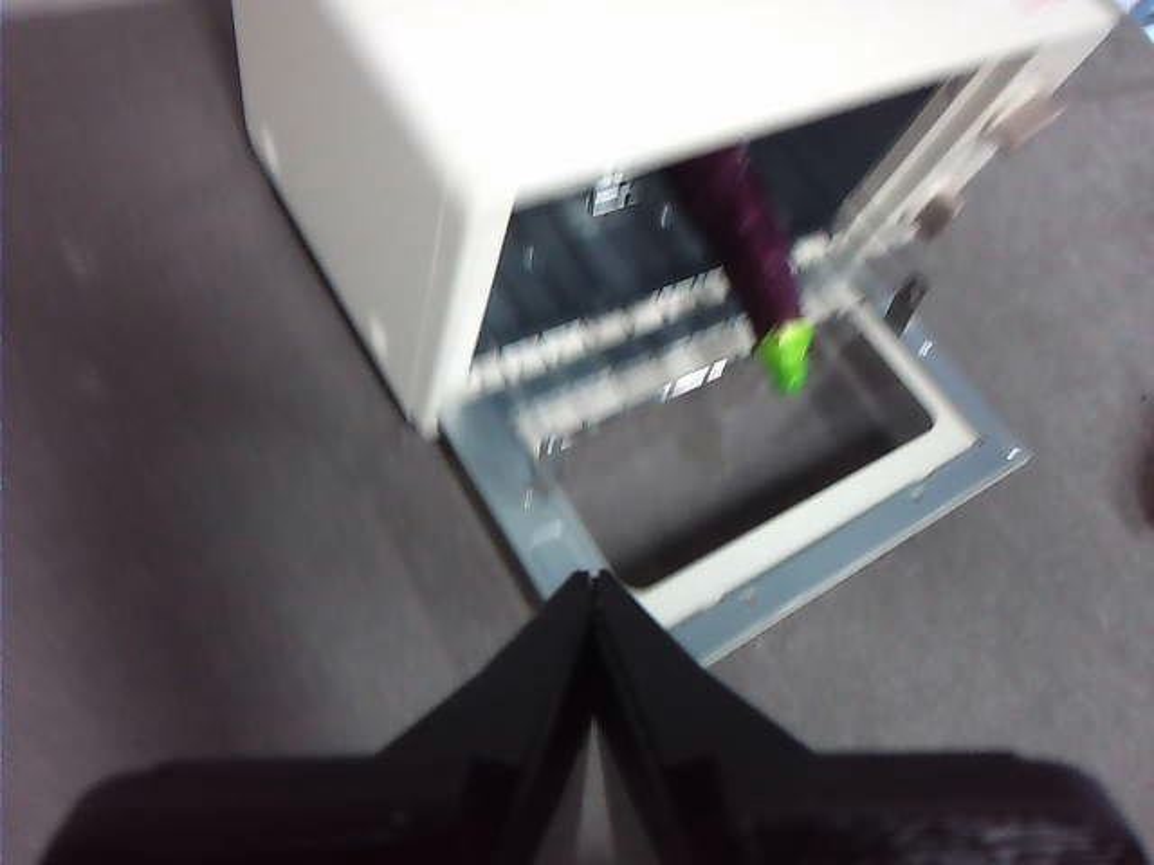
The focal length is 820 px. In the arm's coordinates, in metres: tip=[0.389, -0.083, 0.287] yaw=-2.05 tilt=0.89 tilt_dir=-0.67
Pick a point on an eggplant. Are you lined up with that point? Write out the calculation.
Eggplant: pixel (756, 235)
Going straight down, the gripper lands at: (450, 805)
Error right in the picture: about 0.117 m
Error up in the picture: about 0.240 m
Picture right, in the arm's axes = (cos(yaw), sin(yaw)) = (cos(-2.05), sin(-2.05)) = (-0.461, -0.887)
Picture up, in the arm's axes = (-sin(yaw), cos(yaw)) = (0.887, -0.461)
Move = error right * picture right + error up * picture up = 0.117 * (-0.461, -0.887) + 0.240 * (0.887, -0.461) = (0.159, -0.214) m
Goal = tip + move = (0.389, -0.083) + (0.159, -0.214) = (0.548, -0.297) m
Distance to move = sqrt(0.159^2 + (-0.214)^2) = 0.267 m
Lined up (within 0.02 m)? 0.267 >= 0.02, so no
